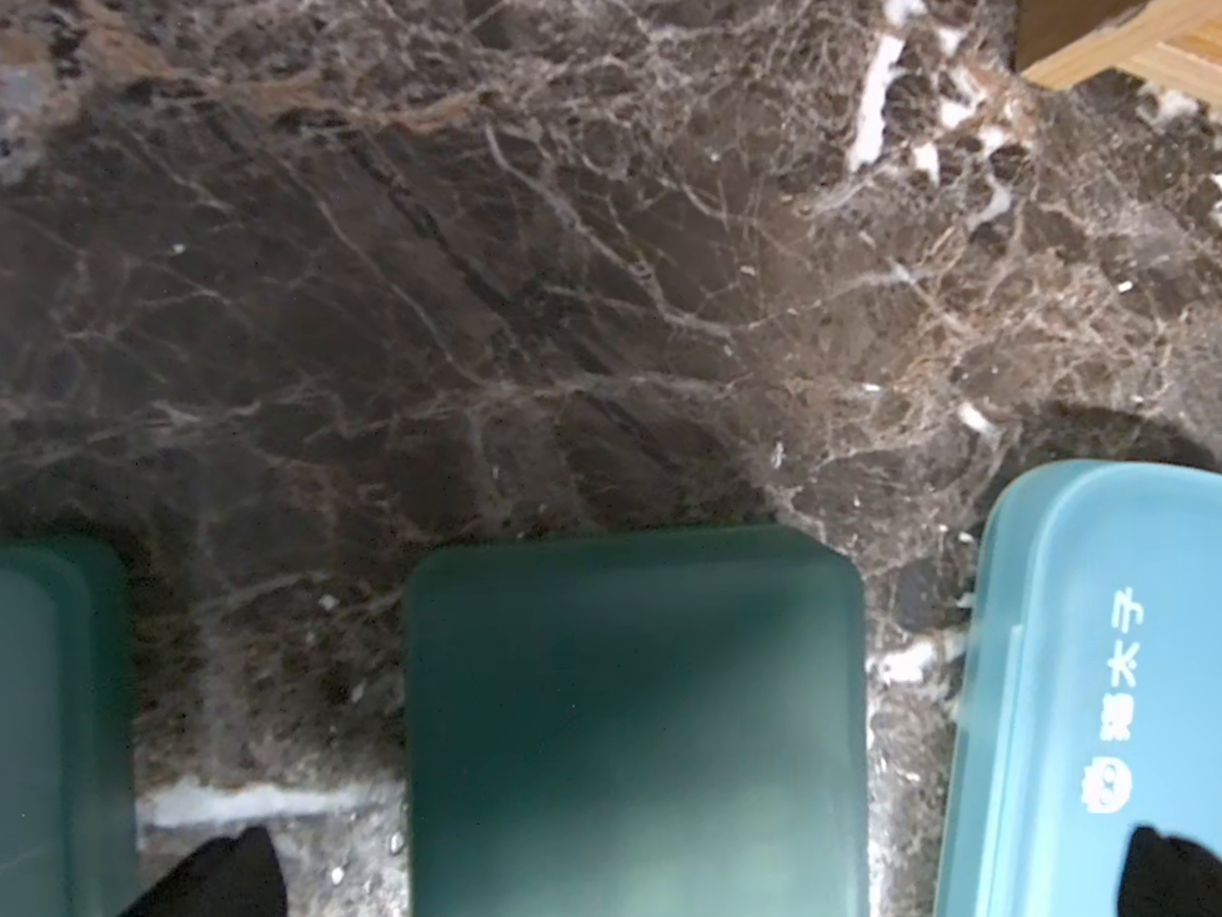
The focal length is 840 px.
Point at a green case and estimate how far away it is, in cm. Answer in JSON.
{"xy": [632, 686], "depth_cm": 11.8}
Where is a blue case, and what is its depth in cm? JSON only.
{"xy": [1150, 571], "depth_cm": 15.7}
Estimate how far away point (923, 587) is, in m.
0.163
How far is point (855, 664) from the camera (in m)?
0.128
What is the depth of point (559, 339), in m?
0.142
